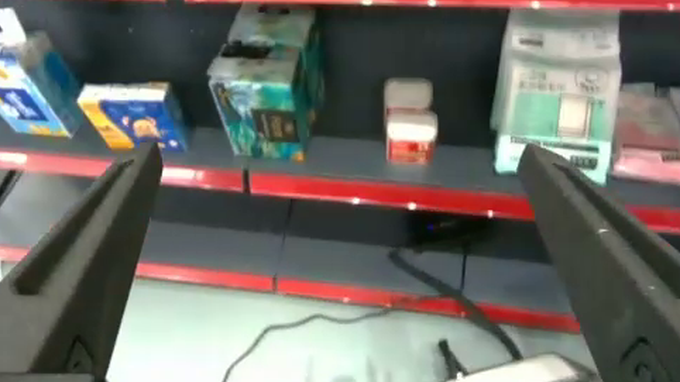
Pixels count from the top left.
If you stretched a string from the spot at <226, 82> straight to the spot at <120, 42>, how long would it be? Roughly 405 millimeters
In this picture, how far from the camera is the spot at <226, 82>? Roughly 664 millimeters
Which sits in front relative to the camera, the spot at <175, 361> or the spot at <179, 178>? The spot at <179, 178>
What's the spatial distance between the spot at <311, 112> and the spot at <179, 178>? Roughly 261 millimeters
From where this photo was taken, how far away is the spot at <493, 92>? Roughly 892 millimeters
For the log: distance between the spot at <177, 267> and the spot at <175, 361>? Roughly 218 millimeters
